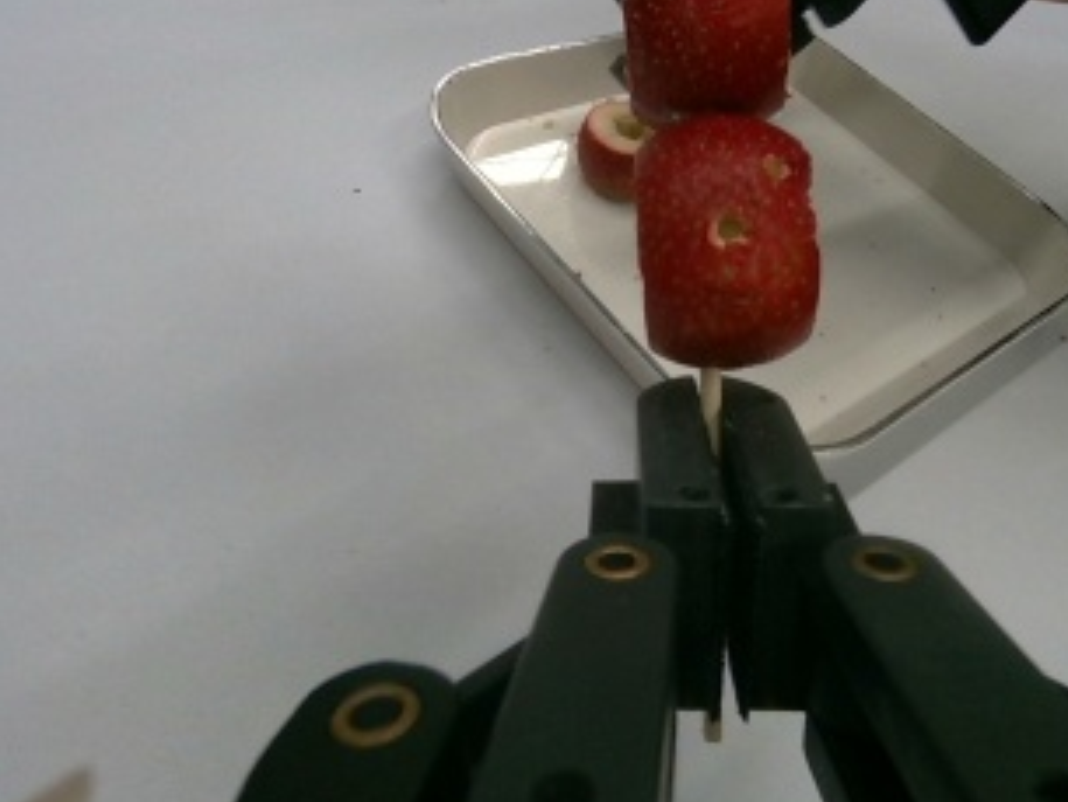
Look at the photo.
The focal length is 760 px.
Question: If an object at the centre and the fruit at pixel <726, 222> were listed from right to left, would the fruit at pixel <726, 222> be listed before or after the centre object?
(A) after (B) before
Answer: (B) before

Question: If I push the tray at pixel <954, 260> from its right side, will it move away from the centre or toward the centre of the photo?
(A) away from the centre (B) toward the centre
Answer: (B) toward the centre

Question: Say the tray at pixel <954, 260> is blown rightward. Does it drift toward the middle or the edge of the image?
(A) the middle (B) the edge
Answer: (B) the edge

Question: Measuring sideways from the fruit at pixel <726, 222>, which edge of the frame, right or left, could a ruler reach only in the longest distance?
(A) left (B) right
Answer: (A) left

